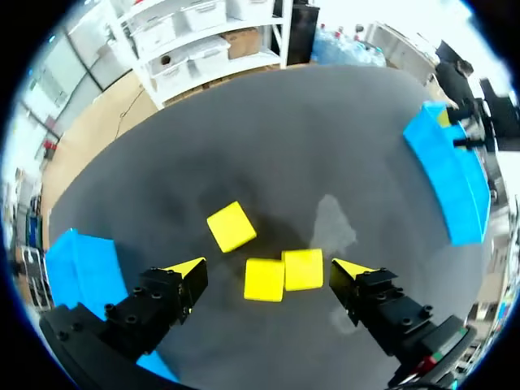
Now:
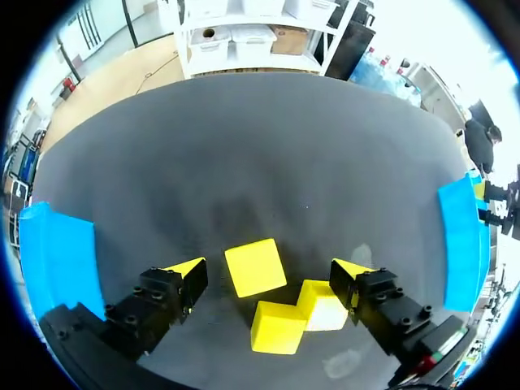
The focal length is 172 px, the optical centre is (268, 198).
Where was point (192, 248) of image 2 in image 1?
[192, 232]
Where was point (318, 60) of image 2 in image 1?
[276, 52]
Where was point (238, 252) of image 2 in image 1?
[218, 219]
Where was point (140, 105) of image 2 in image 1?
[127, 144]
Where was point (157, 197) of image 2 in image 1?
[159, 205]
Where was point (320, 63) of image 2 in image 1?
[278, 54]
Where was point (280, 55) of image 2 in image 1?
[239, 59]
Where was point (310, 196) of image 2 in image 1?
[269, 170]
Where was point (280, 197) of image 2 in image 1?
[246, 178]
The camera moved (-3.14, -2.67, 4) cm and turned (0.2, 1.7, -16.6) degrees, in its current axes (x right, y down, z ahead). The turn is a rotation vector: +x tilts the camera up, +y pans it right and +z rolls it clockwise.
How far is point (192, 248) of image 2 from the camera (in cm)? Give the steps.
In image 1: (192, 232)
Lens distortion: too large to triangulate
Depth by eye ≈ 11.9 cm
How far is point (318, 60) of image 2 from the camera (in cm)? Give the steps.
In image 1: (276, 52)
Lens distortion: too large to triangulate
Depth by eye ≈ 107.3 cm
